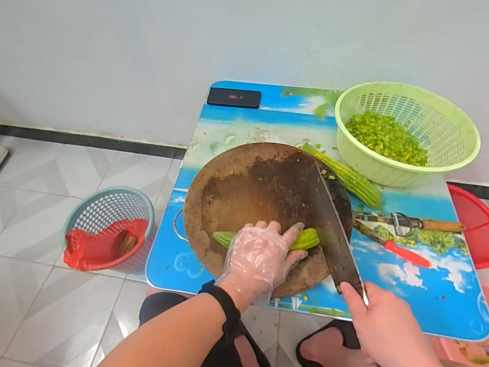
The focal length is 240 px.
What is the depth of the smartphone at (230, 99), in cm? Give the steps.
Edge pixels: (208, 95), (260, 99)
Physical size parallel to the image plane ≈ 16.4 cm
Size in the image = sqrt((260 - 208)^2 + (99 - 95)^2) = 52 px
Depth = focal length * physical size / size in the image = 240 * 16.4 / 52 = 75.7 cm
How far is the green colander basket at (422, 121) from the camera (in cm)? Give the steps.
Edge pixels: (336, 136), (480, 136)
Physical size parallel to the image plane ≈ 34.4 cm
Size in the image = 480 - 336 = 144 px
Depth = focal length * physical size / size in the image = 240 * 34.4 / 144 = 57.3 cm
